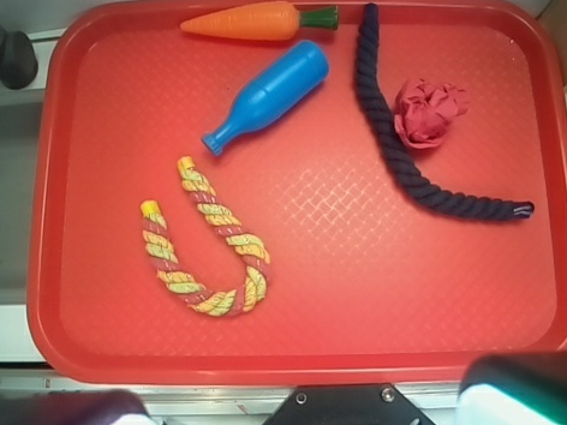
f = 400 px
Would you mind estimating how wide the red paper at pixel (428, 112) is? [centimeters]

Maybe 4.8 centimeters.

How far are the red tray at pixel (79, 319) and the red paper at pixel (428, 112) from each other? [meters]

roughly 0.292 meters

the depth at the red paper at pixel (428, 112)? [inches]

About 10.6 inches from the camera.

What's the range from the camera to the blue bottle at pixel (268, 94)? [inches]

It's about 11.3 inches away.

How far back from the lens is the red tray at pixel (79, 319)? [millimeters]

The camera is 287 millimeters from the red tray at pixel (79, 319).

